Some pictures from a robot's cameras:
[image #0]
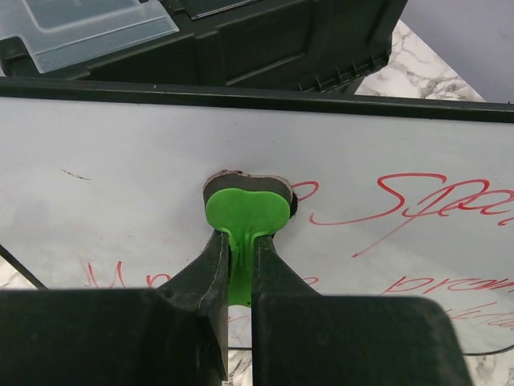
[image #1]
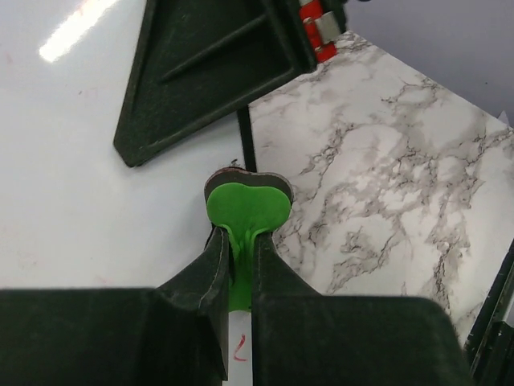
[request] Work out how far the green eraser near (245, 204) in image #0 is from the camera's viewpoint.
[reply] Depth: 12.8cm.
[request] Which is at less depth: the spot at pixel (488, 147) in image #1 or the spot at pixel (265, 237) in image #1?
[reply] It's the spot at pixel (265, 237) in image #1.
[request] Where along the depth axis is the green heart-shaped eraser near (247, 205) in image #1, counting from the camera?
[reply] Around 12.7cm.
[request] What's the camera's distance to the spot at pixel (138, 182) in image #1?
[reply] About 13.8cm from the camera.
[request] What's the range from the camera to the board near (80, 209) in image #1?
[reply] Close to 13.4cm.
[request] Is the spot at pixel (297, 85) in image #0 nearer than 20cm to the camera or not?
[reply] no
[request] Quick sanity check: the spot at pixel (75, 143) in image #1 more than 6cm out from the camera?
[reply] yes
